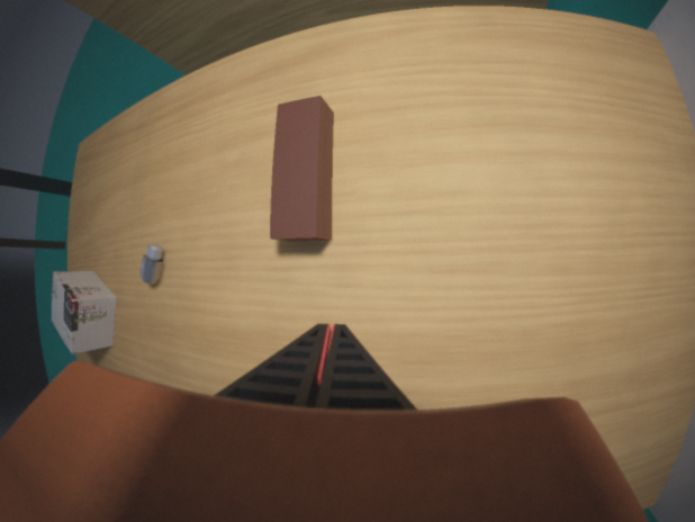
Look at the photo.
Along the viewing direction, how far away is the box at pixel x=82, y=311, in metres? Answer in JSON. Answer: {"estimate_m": 0.261}
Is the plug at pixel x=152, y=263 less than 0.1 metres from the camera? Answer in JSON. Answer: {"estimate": false}
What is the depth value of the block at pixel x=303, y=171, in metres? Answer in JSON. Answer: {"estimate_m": 0.196}
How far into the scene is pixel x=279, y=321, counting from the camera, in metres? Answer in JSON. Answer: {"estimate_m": 0.235}
